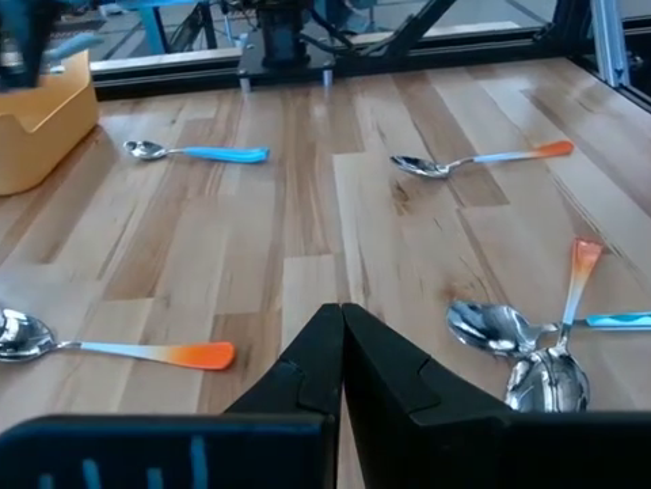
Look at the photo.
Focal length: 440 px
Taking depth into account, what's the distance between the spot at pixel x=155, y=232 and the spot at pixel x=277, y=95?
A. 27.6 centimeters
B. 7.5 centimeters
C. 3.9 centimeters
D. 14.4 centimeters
A
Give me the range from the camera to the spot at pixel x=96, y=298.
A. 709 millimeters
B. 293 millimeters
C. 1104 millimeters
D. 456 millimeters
B
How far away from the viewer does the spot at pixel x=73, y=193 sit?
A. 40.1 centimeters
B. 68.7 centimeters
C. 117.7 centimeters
A
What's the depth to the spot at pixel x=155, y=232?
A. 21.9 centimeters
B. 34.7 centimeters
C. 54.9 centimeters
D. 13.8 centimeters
B
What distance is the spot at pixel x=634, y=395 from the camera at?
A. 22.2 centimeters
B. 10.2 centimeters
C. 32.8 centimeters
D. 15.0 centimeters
A
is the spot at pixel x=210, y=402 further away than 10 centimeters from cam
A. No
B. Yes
B
